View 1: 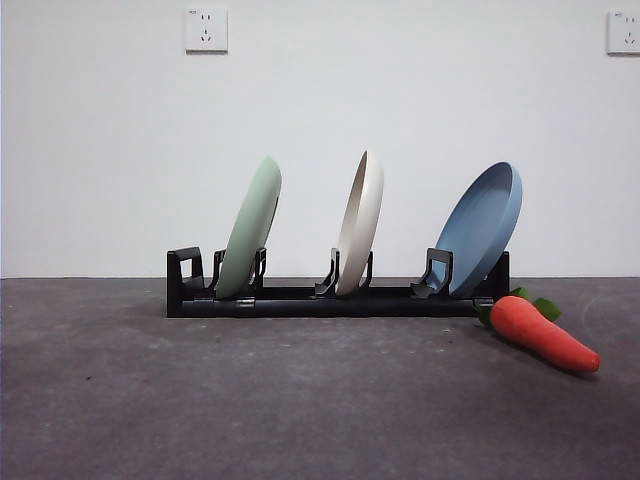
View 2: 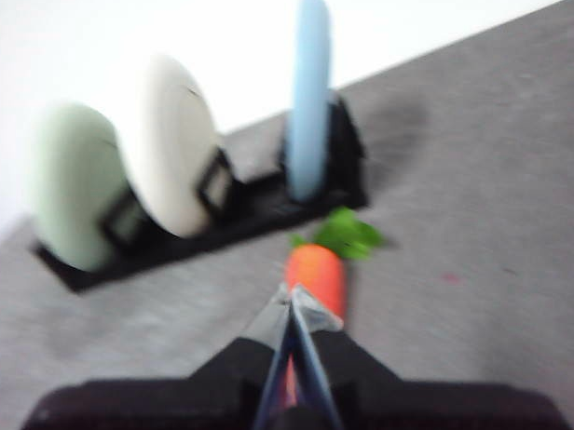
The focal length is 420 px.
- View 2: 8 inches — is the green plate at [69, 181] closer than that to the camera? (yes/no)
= No.
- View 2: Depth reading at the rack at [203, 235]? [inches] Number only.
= 18.3
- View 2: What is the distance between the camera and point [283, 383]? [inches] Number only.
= 4.3
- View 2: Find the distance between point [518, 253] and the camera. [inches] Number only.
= 11.4
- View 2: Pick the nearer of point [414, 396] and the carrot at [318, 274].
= point [414, 396]
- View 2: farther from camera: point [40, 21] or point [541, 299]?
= point [40, 21]
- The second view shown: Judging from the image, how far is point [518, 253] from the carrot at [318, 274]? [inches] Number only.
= 5.5
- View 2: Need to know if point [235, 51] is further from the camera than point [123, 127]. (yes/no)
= Yes.
